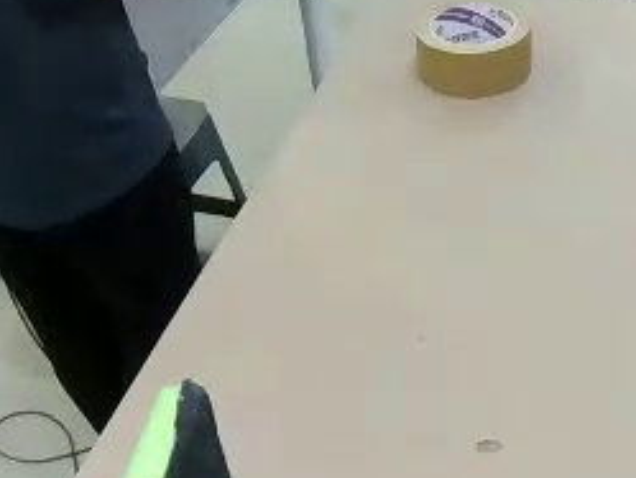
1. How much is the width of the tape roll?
~10.3 cm
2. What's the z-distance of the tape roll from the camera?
~85.2 cm
